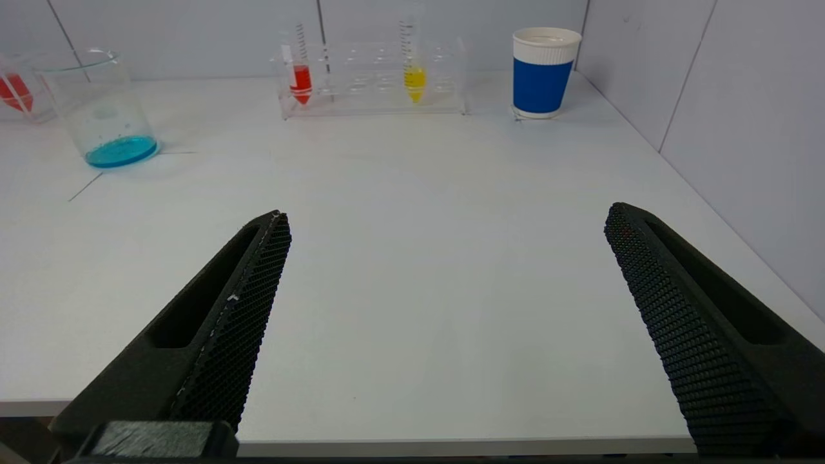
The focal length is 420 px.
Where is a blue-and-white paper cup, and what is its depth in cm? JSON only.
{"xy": [545, 46], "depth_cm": 44.8}
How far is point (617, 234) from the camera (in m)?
0.116
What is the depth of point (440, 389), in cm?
23.2
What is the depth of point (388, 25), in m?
0.633
